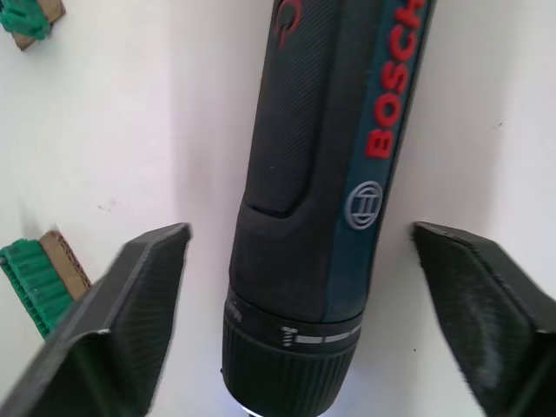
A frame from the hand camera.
What's the camera depth reading for the electric screwdriver located at x=334, y=166, in m? Return JSON.

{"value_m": 0.074}

Checking: how far is the spot at pixel x=420, y=268 from my camera right now, in m? Return JSON.

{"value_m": 0.098}

Out of the spot at pixel x=279, y=359 and the spot at pixel x=23, y=285, which is closer in? Return JSON.

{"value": "spot at pixel x=279, y=359"}

What's the distance to the spot at pixel x=249, y=194 from the camera position, in m? Return JSON.

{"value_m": 0.088}

Work out how far the spot at pixel x=436, y=242 is from the camera's viewpoint. Give it in m. Return JSON.

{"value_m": 0.086}

